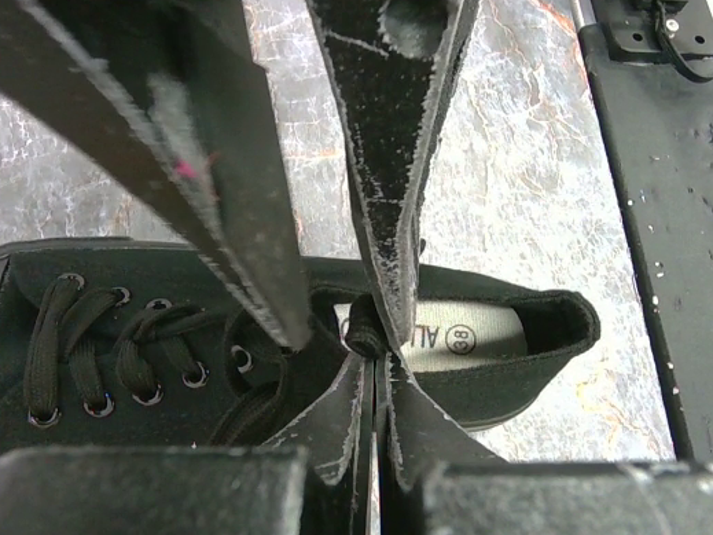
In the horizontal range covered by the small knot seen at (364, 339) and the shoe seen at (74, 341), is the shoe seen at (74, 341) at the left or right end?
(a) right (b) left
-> b
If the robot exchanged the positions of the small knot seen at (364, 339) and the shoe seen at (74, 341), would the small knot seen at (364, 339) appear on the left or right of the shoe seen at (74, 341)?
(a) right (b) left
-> b
